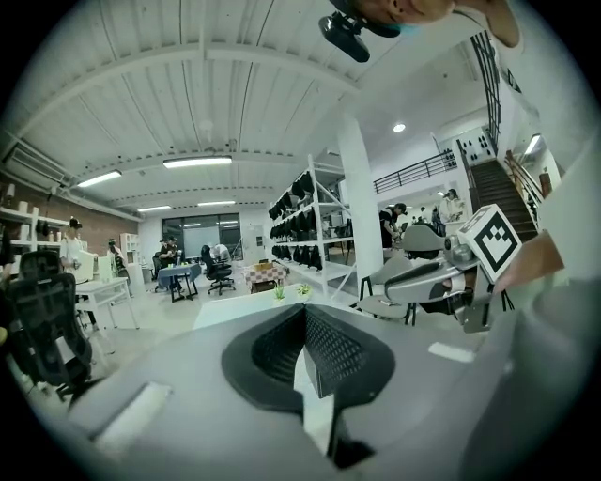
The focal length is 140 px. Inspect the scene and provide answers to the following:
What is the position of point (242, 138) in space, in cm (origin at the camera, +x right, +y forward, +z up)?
(-100.1, 200.6, 167.0)

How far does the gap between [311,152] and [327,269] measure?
83.88 inches

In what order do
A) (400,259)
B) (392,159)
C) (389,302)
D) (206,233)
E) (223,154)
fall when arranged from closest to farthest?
1. (389,302)
2. (400,259)
3. (223,154)
4. (206,233)
5. (392,159)

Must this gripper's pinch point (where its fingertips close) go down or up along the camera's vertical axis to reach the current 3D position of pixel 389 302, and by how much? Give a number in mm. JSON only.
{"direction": "down", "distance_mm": 486}

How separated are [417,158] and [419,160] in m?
0.123

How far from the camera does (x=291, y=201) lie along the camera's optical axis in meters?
2.067

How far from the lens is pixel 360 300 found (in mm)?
1229

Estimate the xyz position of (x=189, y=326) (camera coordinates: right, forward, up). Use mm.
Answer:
(-1636, 1530, -1293)

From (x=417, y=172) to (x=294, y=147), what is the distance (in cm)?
594.3

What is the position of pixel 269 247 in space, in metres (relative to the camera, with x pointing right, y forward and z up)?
(-1.249, 5.258, -0.382)

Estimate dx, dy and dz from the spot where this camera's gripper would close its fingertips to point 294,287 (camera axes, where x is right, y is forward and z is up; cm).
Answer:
(-5.9, 79.6, -28.1)

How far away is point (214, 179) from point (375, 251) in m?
3.869

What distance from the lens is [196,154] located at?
1997 millimetres

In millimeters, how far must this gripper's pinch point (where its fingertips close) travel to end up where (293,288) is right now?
825

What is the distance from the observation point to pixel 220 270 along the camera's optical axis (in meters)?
2.962

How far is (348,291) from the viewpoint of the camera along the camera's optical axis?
6.465ft

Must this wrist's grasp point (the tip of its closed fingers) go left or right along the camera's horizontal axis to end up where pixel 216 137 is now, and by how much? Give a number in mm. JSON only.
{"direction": "left", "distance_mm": 1393}

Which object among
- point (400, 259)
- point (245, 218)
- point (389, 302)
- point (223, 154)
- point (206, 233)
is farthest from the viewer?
point (245, 218)

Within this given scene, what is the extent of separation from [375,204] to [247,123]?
83.52 inches

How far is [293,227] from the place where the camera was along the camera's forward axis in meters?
1.889

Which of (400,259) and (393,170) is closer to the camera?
(400,259)

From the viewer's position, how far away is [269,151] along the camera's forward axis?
2518mm

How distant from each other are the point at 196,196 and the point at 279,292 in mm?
4355

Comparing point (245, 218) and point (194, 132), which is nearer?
point (194, 132)

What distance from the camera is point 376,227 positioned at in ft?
4.788

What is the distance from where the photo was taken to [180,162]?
1.670 metres

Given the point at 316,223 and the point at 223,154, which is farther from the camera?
the point at 223,154
